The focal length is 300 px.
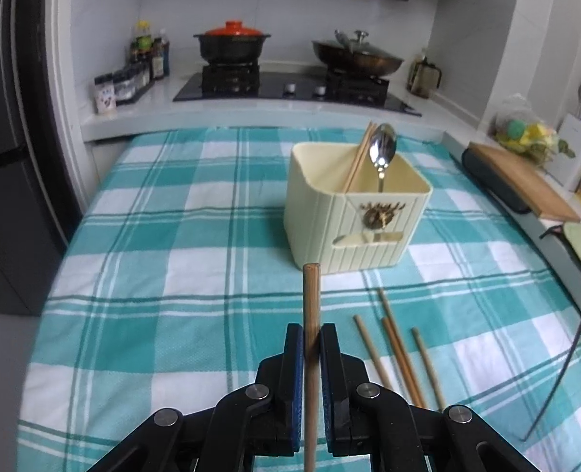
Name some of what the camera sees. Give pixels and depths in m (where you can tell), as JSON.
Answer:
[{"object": "orange lid", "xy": [233, 30], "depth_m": 0.737}, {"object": "checked tablecloth", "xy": [195, 246], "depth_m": 0.388}, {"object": "lidded wok", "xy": [358, 56], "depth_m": 0.758}, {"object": "wooden chopstick", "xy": [311, 304]}, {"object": "metal spoon", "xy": [383, 147], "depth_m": 0.389}, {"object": "cream utensil holder", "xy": [354, 217], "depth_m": 0.317}]

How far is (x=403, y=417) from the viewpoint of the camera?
0.058m

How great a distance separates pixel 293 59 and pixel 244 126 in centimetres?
62.4

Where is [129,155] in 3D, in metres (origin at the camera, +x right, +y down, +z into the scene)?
(-0.357, -0.182, 0.573)

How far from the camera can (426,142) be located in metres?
0.779

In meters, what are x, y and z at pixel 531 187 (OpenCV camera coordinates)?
(0.556, -0.125, 0.518)

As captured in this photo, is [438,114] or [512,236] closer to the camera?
[512,236]

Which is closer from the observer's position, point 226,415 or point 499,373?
point 226,415

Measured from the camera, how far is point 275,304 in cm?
33.2

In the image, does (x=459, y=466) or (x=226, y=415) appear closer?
(x=459, y=466)

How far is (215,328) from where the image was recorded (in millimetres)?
302

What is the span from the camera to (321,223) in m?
0.316

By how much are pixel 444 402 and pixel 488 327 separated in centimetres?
14.3

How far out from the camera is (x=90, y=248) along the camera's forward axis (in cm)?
36.4

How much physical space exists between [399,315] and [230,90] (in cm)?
75.6

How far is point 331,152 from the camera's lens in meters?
0.395

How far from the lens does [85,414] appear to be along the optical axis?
0.661ft

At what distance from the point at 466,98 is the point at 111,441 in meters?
1.301
